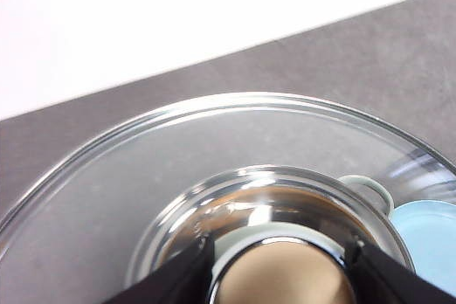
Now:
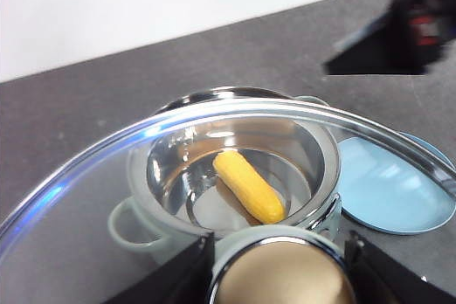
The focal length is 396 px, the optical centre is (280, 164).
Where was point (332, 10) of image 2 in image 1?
[360, 30]
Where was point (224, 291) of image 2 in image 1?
moved
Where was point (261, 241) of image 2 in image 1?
moved
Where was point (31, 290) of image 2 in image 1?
out of view
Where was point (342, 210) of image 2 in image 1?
out of view
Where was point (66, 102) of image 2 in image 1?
[53, 156]
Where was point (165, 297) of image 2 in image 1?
on the gripper
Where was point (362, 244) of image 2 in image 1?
on the gripper
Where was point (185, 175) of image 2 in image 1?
hidden
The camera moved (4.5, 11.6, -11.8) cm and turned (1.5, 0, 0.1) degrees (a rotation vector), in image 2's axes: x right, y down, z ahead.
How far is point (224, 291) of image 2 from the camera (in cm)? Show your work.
In image 1: it moved, so can't triangulate
Depth: about 9.8 cm
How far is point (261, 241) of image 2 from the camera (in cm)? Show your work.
In image 1: it moved, so can't triangulate
Depth: about 10.6 cm
